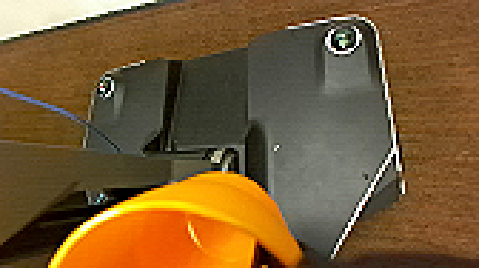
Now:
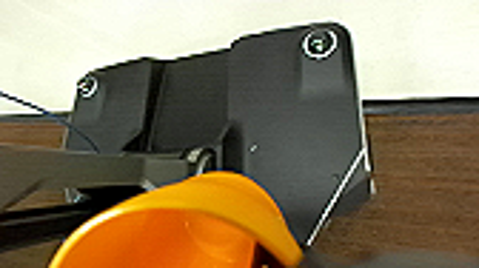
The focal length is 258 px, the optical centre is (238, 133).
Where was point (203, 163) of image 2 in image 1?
[227, 164]
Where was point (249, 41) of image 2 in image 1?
[268, 40]
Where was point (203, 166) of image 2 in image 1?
[227, 167]
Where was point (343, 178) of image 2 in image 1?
[374, 176]
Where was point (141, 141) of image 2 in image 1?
[160, 140]
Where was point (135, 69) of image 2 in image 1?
[152, 70]
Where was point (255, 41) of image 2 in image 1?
[274, 39]
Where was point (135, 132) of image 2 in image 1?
[155, 132]
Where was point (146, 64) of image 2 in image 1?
[163, 64]
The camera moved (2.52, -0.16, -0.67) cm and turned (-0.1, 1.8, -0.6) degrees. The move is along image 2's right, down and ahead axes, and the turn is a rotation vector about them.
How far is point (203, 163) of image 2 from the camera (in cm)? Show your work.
In image 1: (227, 164)
Lens distortion: small
With the camera's turn undone = (227, 164) rotated by (0.1, -1.8, 0.6) degrees = (219, 163)
Parallax in x = 219 − 203 = 16 px
Pixels from centre = 219 − 238 = -19 px
Depth = (focal length × move right − pixels from centre × move ahead) / parallax = (258 × 2.52 − (-19) × (-0.67)) / 16 = (650.16 − 12.73) / 16 = 637.43 / 16 = 39.8 cm
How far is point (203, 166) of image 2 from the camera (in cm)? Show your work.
In image 1: (227, 167)
Lens distortion: small
With the camera's turn undone = (227, 167) rotated by (0.1, -1.8, 0.6) degrees = (219, 166)
Parallax in x = 219 − 203 = 16 px
Pixels from centre = 219 − 238 = -19 px
Depth = (focal length × move right − pixels from centre × move ahead) / parallax = (258 × 2.52 − (-19) × (-0.67)) / 16 = (650.16 − 12.73) / 16 = 637.43 / 16 = 39.8 cm
